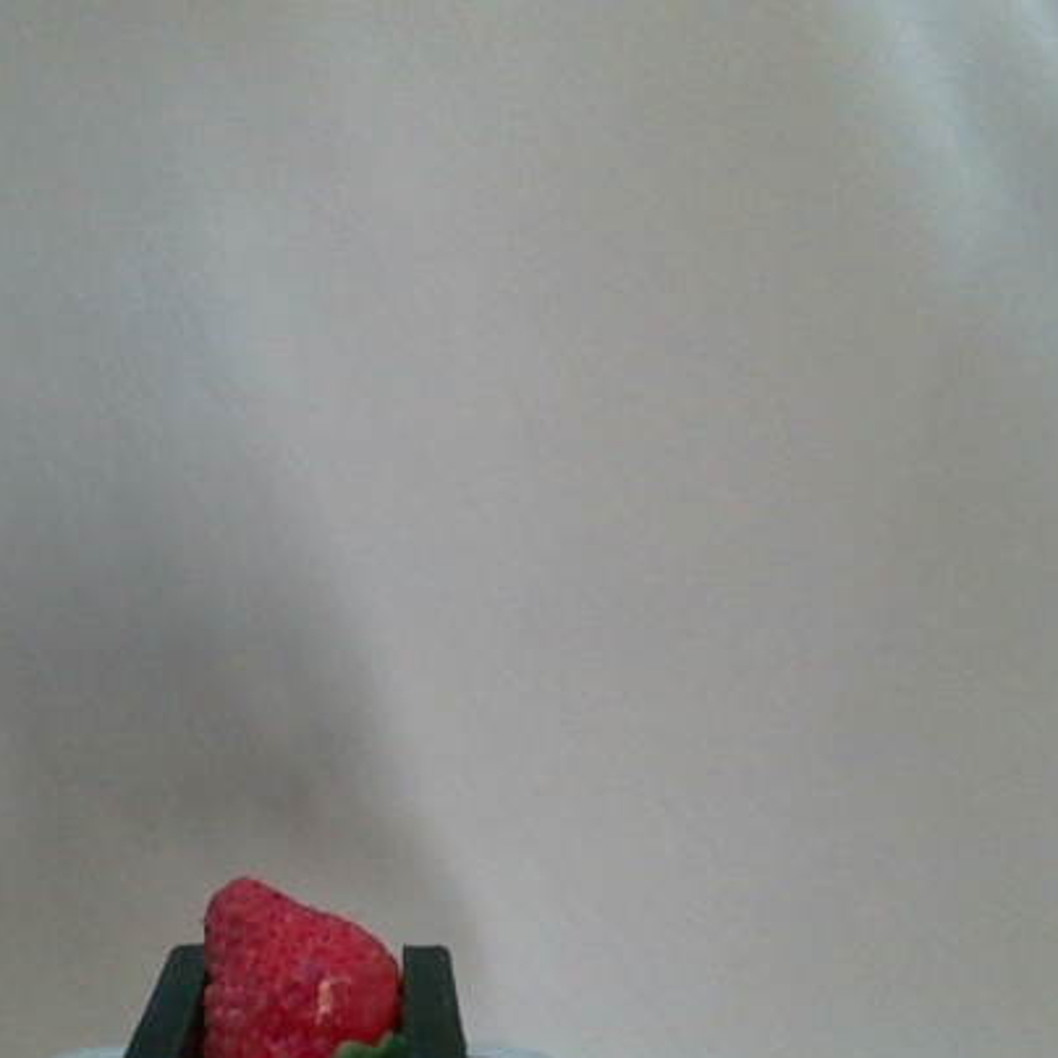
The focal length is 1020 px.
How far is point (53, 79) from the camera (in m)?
0.255
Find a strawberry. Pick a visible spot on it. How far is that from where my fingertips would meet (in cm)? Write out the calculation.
Where the fingertips would meet: pixel (311, 1001), depth ≈ 16.4 cm
Strawberry: pixel (305, 1048), depth ≈ 12.7 cm
Forward = object depth - fingertip depth = 12.7 - 16.4 = -3.7 cm
Right of the fingertips ≈ 0.2 cm
Down from the fingertips ≈ -0.8 cm
Distance = √(forward² + right² + down²) = √((-3.7)² + 0.2² + (-0.8)²) = 3.8 cm
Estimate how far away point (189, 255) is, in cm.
24.7
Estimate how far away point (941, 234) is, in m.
0.266
